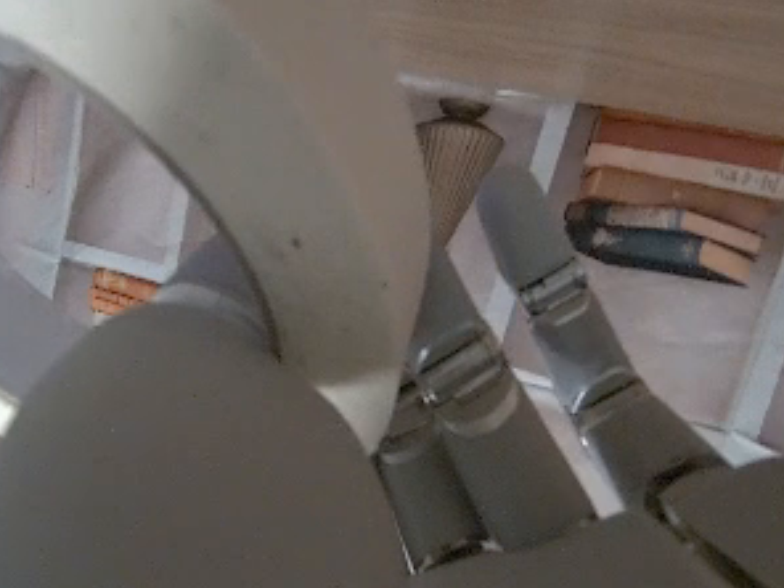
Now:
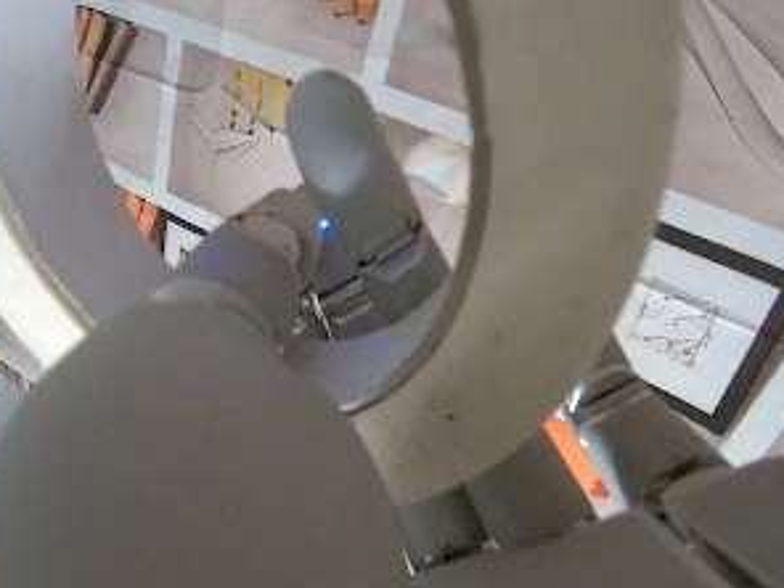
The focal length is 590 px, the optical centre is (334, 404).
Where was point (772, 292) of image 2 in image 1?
out of view
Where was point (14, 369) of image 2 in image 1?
out of view
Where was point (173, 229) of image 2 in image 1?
hidden
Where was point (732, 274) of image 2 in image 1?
out of view
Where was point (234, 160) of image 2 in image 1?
hidden
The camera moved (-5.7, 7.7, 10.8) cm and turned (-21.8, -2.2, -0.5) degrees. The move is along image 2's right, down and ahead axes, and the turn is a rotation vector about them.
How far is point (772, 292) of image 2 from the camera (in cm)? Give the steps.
Same point in image 1: out of view, so can't triangulate
Depth by eye ≈ 34.6 cm
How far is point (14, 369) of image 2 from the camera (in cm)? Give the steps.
Same point in image 1: out of view, so can't triangulate
Depth by eye ≈ 85.6 cm
